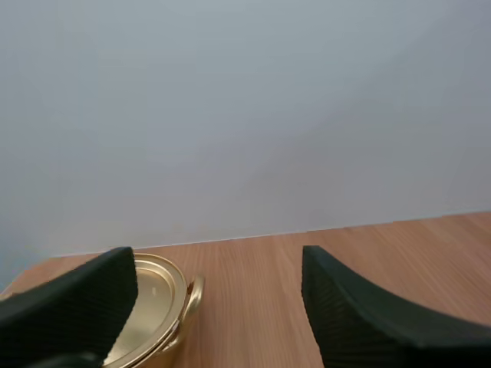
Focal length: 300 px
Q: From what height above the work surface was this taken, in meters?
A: 0.297
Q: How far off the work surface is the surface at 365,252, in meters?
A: 0.000
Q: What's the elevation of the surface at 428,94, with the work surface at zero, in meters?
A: 0.215
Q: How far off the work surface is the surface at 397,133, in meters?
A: 0.160
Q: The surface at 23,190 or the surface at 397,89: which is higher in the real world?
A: surface at 397,89
